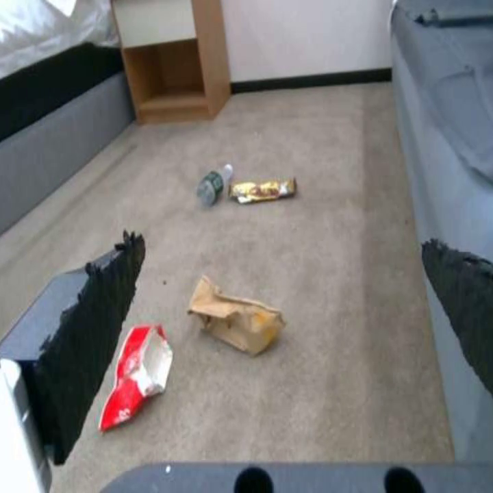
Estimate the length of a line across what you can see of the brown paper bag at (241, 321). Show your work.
Actual span ~ 17.1 cm
Endpoints: (191, 298), (275, 337)
Apparent span = sqrt((275 - 191)**2 + (337 - 298)**2) = 93 px
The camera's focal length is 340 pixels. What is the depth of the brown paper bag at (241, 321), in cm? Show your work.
Distance from the camera = focal length * actual span / apparent span = 340 * 17.1 / 93 = 62.5 cm
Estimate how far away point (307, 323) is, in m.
0.665
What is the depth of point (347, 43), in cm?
159.9
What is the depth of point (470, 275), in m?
0.097
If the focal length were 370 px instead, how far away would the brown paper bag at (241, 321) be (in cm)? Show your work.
Distance from the camera = focal length * actual span / apparent span = 370 * 17.1 / 93 = 68.0 cm
